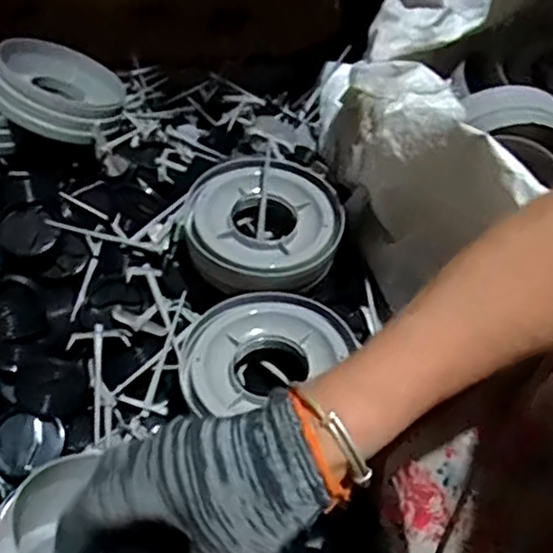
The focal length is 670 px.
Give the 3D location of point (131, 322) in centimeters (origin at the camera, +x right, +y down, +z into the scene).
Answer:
(-14.9, 4.7, 68.1)

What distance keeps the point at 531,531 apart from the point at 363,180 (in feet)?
1.19

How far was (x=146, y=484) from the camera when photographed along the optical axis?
0.31m

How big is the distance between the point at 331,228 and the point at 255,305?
0.13 metres

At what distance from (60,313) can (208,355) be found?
201mm

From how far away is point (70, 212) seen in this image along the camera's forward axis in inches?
30.99

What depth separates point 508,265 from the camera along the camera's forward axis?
1.033ft

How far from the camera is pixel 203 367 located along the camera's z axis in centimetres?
59.9

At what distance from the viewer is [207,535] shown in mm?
308

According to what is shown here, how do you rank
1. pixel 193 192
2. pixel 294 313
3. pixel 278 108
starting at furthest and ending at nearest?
1. pixel 278 108
2. pixel 193 192
3. pixel 294 313

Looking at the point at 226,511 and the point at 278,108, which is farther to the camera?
the point at 278,108

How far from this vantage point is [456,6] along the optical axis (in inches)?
30.22

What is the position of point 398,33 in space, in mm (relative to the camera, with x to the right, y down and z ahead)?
(134, -268, 749)

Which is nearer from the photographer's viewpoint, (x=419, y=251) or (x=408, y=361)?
(x=408, y=361)

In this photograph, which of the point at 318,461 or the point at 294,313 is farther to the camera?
the point at 294,313

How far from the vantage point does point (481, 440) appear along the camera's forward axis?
43.8cm

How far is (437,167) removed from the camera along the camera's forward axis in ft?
1.87

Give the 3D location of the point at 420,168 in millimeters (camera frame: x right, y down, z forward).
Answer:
(124, -93, 584)

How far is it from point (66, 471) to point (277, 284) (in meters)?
0.32

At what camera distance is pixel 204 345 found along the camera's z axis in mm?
612

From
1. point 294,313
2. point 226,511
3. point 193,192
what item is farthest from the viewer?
point 193,192

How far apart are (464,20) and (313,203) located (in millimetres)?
281

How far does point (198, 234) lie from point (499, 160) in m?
0.29
